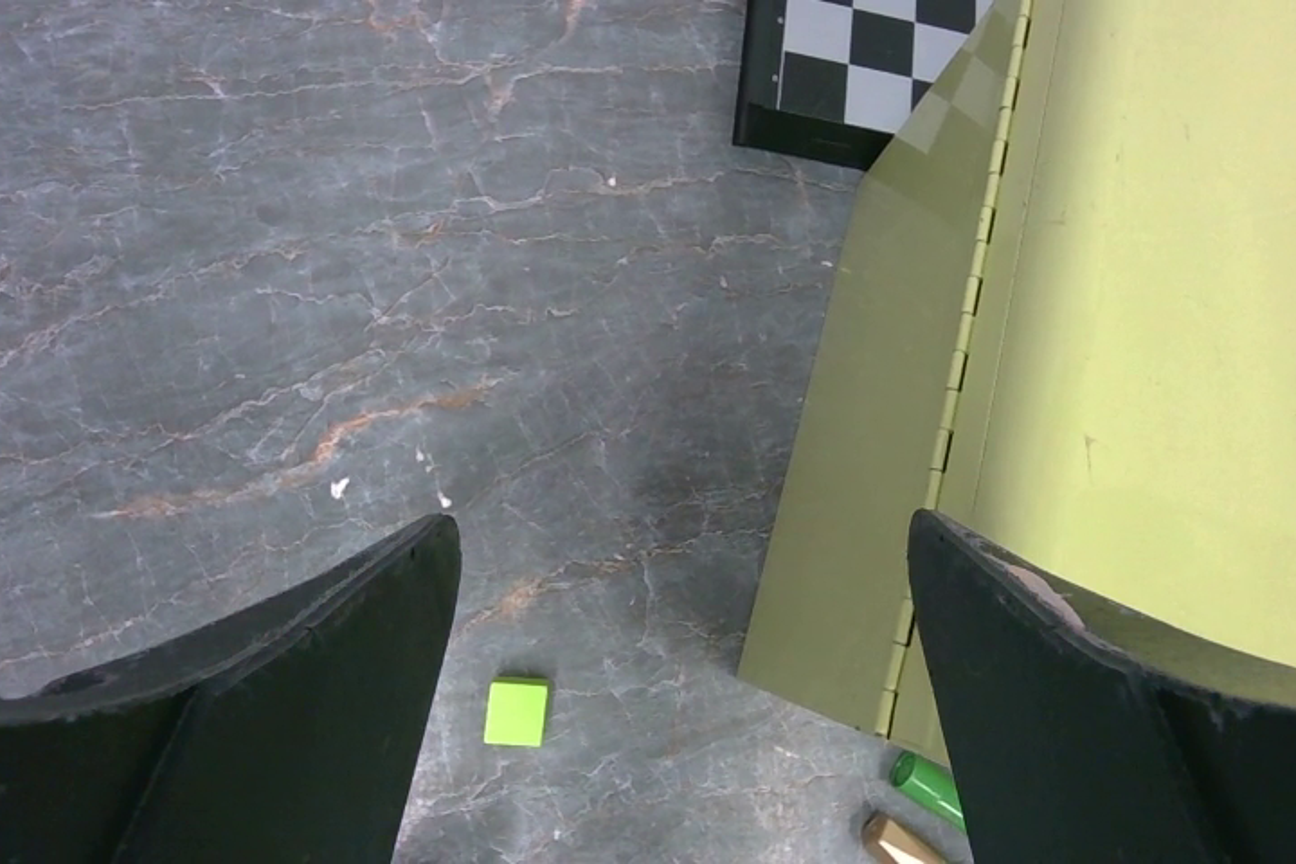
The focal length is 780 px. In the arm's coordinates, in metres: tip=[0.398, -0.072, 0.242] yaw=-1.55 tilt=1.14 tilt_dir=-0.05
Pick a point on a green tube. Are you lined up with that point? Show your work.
Green tube: pixel (918, 783)
Going straight down, the gripper lands at: (609, 594)
Gap right in the image ≈ 0.145 m
Gap up in the image ≈ -0.087 m
Image right, in the arm's axes = (cos(yaw), sin(yaw)) = (cos(-1.55), sin(-1.55)) = (0.021, -1.000)
Image up, in the arm's axes = (-sin(yaw), cos(yaw)) = (1.000, 0.021)
Move = gap right · image right + gap up · image up = 0.145 · (0.021, -1.000) + (-0.087) · (1.000, 0.021) = (-0.084, -0.147) m
Goal = tip + move = (0.398, -0.072) + (-0.084, -0.147) = (0.314, -0.219) m
Distance to move = √((-0.084)² + (-0.147)²) = 0.169 m
Lined up (within 0.02 m)? 0.169 ≥ 0.02, so no
